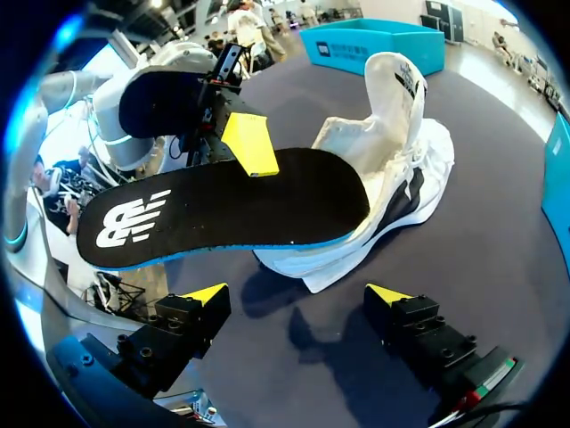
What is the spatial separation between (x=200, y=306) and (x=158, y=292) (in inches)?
75.16

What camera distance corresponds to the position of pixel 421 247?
181 mm

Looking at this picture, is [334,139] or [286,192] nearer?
[286,192]

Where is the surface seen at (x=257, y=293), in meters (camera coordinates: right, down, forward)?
(-0.051, 0.096, 0.224)

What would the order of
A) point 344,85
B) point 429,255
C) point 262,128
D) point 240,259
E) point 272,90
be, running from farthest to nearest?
point 272,90 → point 344,85 → point 240,259 → point 429,255 → point 262,128

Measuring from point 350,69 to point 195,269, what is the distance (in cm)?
60.1

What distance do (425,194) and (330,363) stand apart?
0.692 ft

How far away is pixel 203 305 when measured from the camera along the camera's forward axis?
0.234 ft

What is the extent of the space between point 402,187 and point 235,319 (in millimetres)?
251

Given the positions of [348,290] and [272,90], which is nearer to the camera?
[348,290]

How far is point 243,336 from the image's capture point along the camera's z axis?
204 mm

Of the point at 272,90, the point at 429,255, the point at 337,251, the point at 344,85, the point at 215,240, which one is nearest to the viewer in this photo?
the point at 215,240

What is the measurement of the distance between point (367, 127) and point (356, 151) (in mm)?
26

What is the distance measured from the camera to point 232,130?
96 mm

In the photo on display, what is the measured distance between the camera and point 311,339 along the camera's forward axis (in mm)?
180

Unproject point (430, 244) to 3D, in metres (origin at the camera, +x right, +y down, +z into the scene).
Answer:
(0.156, 0.030, 0.178)

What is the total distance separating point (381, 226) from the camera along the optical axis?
0.509 ft

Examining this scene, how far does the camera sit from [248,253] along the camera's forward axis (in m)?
0.255

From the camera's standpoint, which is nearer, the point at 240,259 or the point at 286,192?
the point at 286,192

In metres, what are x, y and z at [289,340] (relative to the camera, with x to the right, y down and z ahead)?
(-0.010, 0.142, 0.187)

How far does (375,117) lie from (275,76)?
589 mm

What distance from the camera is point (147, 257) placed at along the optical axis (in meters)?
0.063

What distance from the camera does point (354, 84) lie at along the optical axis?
35.7cm
